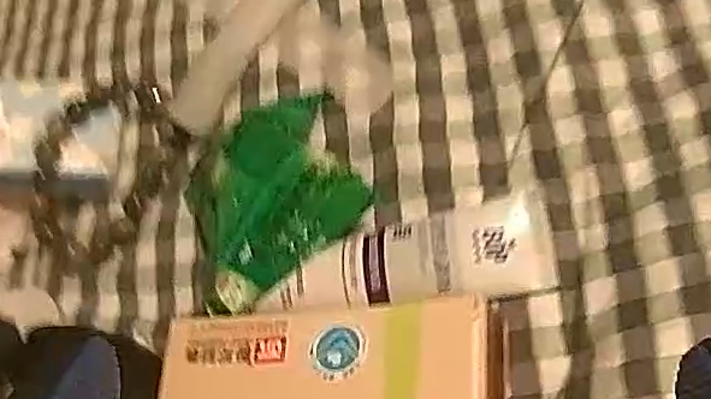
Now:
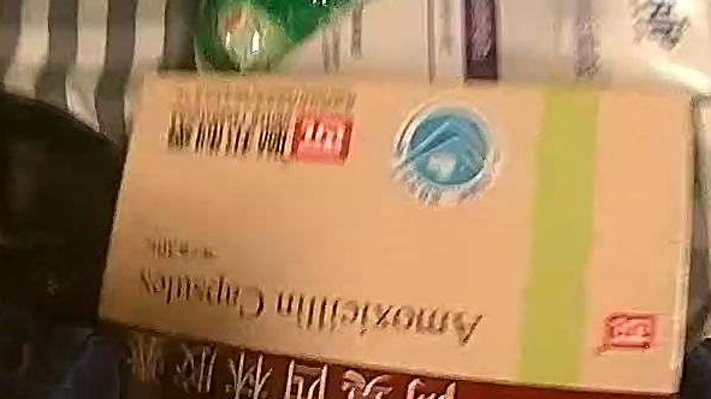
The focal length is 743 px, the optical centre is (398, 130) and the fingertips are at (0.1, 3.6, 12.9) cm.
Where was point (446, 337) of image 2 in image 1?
out of view
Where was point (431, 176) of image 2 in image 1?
[328, 364]
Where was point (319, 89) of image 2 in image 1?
[267, 321]
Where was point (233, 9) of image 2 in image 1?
[224, 275]
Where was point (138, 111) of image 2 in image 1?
[167, 342]
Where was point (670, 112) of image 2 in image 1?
[464, 308]
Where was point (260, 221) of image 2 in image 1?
out of view
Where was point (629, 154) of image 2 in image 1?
[439, 338]
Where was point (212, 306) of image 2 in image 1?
out of view
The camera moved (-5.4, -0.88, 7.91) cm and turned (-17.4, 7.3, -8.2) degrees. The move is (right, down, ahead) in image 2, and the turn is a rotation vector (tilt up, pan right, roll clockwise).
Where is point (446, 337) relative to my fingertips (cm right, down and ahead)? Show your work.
Match in image 1: out of view, so can't triangulate
Depth by eye ≈ 11.2 cm
Right of the camera = (x - centre x) * depth / focal length = (446 - 398) * 11.2 / 743 = 0.7 cm
Down from the camera = (y - centre y) * depth / focal length = (337 - 130) * 11.2 / 743 = 3.1 cm
From the fingertips = (right, down, depth) - fingertips = (0.7, 3.1, 11.2) - (0.1, 3.6, 12.9) = (0.6, -0.5, -1.7) cm
Between the fingers? yes
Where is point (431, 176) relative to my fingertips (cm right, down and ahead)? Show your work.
Match in image 1: (328, 364)
Lens distortion: small
Corrected for the turn = (328, 364) rotated by (17.4, -7.3, 8.2) degrees = (220, 115)
Disparity in x = 220 - 431 = -211 px
Pixels from centre = 220 - 398 = -178 px
Depth = (focal length * move right - pixels from centre * move ahead) / disparity = (743 * (-5.4) - (-178) * 7.91) / (-211) = (-4012.2 - (-1407.98)) / (-211) = -2604.22 / (-211) = 12.3 cm
Right of the camera = (x - centre x) * depth / focal length = (431 - 398) * 12.3 / 743 = 0.5 cm
Down from the camera = (y - centre y) * depth / focal length = (176 - 130) * 12.3 / 743 = 0.8 cm
From the fingertips = (right, down, depth) - fingertips = (0.5, 0.8, 12.3) - (0.1, 3.6, 12.9) = (0.4, -2.8, -0.6) cm
Between the fingers? no
